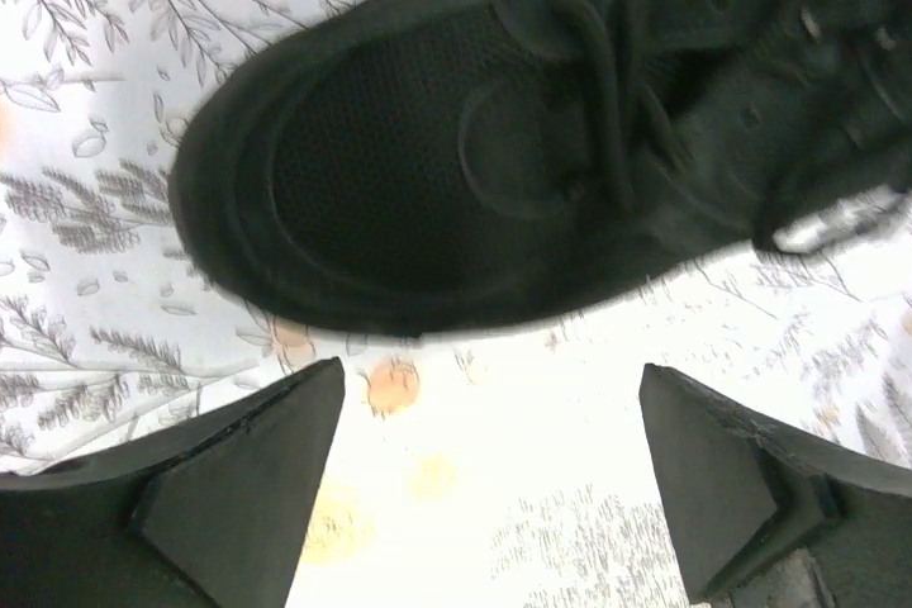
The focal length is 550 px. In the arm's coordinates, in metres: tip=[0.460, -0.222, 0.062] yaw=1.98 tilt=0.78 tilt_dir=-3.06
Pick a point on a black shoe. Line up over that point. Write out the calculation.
Black shoe: at (464, 161)
Spot straight below the gripper: (454, 348)
Gap right in the image: about -0.014 m
Gap up in the image: about 0.054 m
Image right, in the arm's axes = (cos(yaw), sin(yaw)) = (cos(1.98), sin(1.98)) = (-0.398, 0.917)
Image up, in the arm's axes = (-sin(yaw), cos(yaw)) = (-0.917, -0.398)
Move = gap right * image right + gap up * image up = -0.014 * (-0.398, 0.917) + 0.054 * (-0.917, -0.398) = (-0.044, -0.034) m
Goal = tip + move = (0.460, -0.222) + (-0.044, -0.034) = (0.416, -0.256) m
Length of the move = sqrt((-0.044)^2 + (-0.034)^2) = 0.056 m
Lined up to begin with (within 0.02 m)? 0.056 >= 0.02, so no
